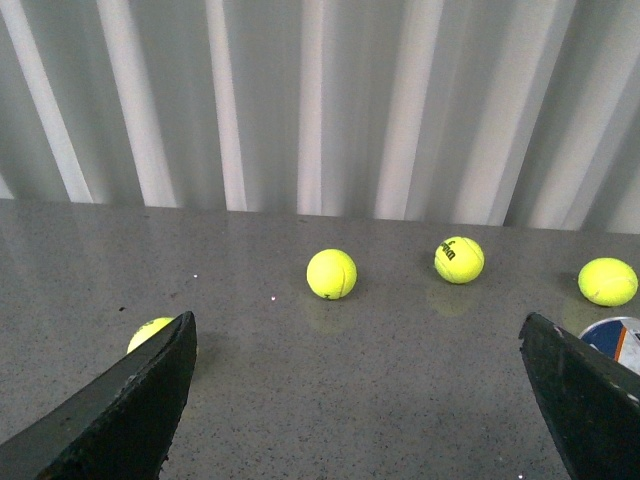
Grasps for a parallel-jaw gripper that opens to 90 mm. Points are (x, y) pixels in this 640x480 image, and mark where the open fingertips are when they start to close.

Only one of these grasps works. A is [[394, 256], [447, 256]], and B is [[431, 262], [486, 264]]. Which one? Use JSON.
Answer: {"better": "B", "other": "finger_hits_object"}

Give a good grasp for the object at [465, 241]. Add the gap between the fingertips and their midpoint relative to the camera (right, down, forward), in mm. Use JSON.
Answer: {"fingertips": [[427, 255], [489, 271]], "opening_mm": 89, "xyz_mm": [202, 25, 582]}

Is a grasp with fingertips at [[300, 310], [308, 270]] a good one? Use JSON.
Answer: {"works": false, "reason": "finger_hits_object"}

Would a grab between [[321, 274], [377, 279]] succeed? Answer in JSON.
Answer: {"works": false, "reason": "finger_hits_object"}

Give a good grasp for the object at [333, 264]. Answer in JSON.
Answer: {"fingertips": [[299, 274], [364, 280]]}

